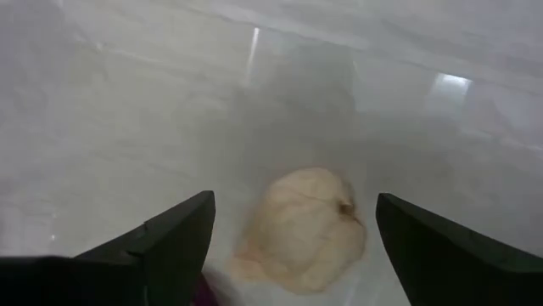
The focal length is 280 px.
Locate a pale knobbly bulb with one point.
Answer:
(301, 229)

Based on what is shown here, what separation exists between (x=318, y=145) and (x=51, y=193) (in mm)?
137

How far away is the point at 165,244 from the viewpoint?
2.61 inches

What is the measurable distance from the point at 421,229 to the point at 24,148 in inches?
6.99

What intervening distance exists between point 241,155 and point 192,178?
0.087 ft

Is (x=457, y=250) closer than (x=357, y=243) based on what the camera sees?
Yes

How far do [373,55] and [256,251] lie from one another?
0.099m

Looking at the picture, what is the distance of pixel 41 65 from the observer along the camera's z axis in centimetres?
12.3

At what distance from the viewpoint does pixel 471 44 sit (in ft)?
0.331

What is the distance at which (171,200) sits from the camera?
0.434 feet

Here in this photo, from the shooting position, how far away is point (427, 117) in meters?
0.109

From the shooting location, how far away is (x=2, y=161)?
13.9 cm

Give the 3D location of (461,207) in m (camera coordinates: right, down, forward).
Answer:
(0.081, 0.023, 0.116)

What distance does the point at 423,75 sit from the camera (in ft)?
0.346

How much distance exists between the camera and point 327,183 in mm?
117

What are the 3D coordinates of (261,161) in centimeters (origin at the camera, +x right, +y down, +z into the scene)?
(-0.5, 0.3, 12.2)

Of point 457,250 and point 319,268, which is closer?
point 457,250

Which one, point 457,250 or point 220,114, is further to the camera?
point 220,114
